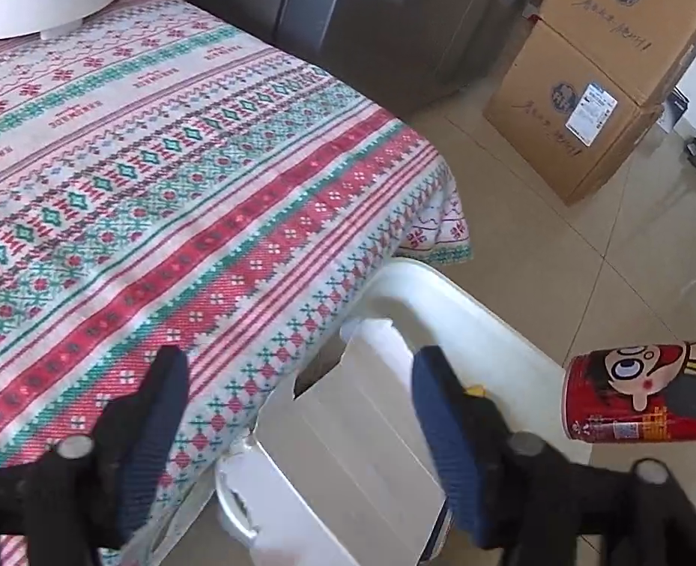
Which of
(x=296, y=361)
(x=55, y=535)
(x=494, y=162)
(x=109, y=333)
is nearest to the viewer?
(x=55, y=535)

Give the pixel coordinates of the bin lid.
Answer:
[356,443]

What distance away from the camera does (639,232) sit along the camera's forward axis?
3.547ft

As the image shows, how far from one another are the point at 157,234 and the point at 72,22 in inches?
9.56

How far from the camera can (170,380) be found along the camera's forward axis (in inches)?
3.88

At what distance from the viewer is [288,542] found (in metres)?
0.205

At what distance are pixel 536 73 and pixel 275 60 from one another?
0.809m

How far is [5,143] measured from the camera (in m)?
0.211

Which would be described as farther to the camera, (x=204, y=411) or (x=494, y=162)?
(x=494, y=162)

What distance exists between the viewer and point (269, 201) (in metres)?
0.254

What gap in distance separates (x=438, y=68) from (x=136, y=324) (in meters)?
0.807

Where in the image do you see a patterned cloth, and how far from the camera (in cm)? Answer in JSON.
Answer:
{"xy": [18, 217], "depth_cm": 19.1}

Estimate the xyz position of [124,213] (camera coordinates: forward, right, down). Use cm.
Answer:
(21.5, -11.4, -3.5)

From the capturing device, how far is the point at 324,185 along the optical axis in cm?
27.4

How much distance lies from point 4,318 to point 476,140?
995mm

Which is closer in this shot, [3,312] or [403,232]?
[3,312]

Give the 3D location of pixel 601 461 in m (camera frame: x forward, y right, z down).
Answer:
(0.627, 0.414, 0.294)

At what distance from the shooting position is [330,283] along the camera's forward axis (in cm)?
23.7

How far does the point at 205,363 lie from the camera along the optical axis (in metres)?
0.189
